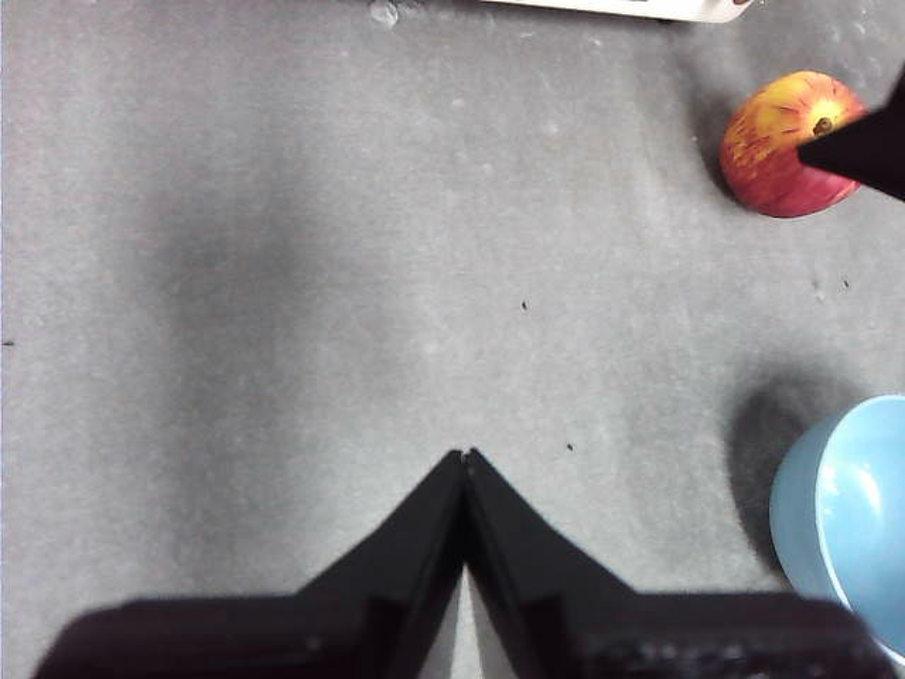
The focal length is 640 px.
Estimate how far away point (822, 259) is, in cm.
39.4
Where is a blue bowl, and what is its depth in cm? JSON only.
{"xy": [837, 501], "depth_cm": 34.1}
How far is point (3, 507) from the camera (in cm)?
23.3
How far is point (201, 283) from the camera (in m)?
0.28
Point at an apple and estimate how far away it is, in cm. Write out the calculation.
Location: (806, 105)
Edges: (784, 217), (798, 72)
Span in pixels = √((798 − 784)² + (217 − 72)²) = 146 px
Physical span ≈ 7.6 cm
Distance from the camera = focal length × physical span / span in pixels = 640 × 7.6 / 146 = 33.3 cm
